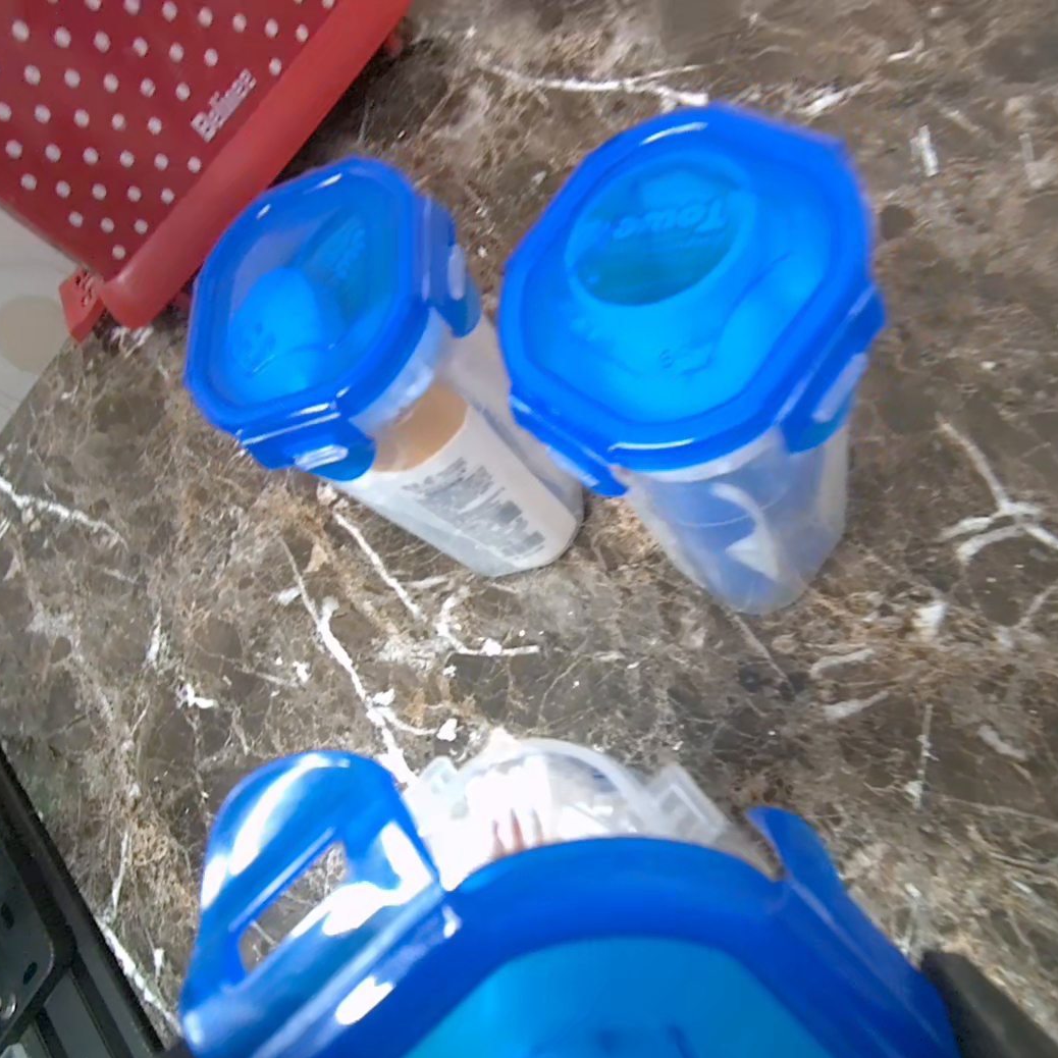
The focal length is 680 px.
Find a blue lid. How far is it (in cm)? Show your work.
Pixel: (335, 265)
Endpoints: (232, 435), (414, 191)
Size in the image = sqrt((414 - 232)**2 + (435 - 191)**2) = 304 px
Actual size ~ 8.1 cm
Depth = focal length * actual size / size in the image = 680 * 8.1 / 304 = 18.1 cm
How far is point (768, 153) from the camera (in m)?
0.154
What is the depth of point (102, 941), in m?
0.346
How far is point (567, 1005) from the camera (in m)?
0.076
